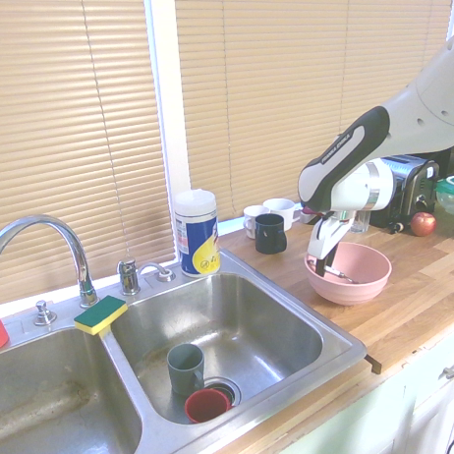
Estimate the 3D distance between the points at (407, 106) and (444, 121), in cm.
5.3
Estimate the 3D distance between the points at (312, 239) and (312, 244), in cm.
1.1
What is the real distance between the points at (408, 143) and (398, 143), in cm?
1.3
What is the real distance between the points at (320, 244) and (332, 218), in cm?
6.9
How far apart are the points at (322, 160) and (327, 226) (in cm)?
18.4
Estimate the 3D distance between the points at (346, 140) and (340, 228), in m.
0.312
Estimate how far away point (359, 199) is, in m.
0.709
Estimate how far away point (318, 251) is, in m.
0.820
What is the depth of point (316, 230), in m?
0.814
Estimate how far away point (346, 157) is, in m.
0.613
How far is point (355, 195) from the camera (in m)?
0.702
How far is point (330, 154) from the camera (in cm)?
65.2
